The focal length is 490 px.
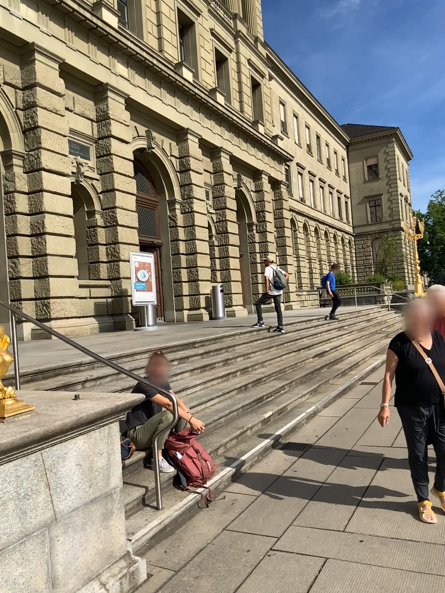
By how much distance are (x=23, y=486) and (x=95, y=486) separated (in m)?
0.53

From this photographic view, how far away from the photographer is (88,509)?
2791 millimetres

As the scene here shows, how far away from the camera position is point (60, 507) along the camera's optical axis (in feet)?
8.57

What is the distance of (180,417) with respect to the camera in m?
4.41

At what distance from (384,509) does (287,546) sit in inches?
36.6

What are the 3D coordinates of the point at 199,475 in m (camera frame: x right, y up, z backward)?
(-0.19, -1.62, -4.32)

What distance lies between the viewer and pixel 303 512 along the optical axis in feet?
12.5

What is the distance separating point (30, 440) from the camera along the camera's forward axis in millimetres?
2371

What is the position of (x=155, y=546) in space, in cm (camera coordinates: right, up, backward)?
(-45, -176, -339)

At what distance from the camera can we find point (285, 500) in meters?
4.04

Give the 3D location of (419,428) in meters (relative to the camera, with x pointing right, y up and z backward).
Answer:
(1.44, -1.01, -3.60)

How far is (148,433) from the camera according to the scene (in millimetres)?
4297

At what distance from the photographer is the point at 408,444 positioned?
3.68 metres

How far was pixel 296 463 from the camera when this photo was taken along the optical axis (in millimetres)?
4730
